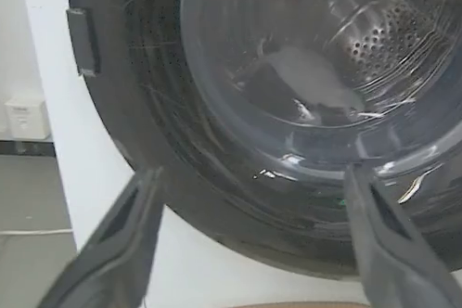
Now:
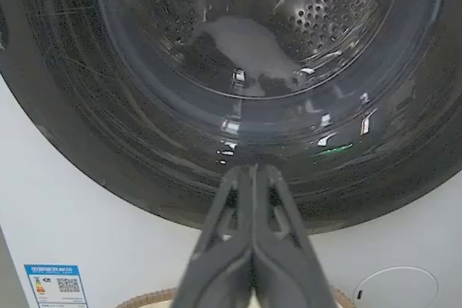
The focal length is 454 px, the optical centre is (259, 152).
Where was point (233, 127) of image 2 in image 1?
[298, 154]
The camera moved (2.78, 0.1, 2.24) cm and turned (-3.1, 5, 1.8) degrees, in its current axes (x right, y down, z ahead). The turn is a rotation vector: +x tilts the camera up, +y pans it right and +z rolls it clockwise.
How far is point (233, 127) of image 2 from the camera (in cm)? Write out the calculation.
Same point in image 1: (298, 154)
Lens distortion: small
With the camera's turn undone = (298, 154) rotated by (3.1, -5, -1.8) degrees = (258, 129)
Shift in x = 258 − 233 = 25 px
Pixels from centre = 258 − 259 = -1 px
Depth = (focal length × move right − pixels from centre × move ahead) / shift = (454 × 2.78 − (-1) × 2.24) / 25 = (1262.12 − (-2.24)) / 25 = 1264.36 / 25 = 50.6 cm
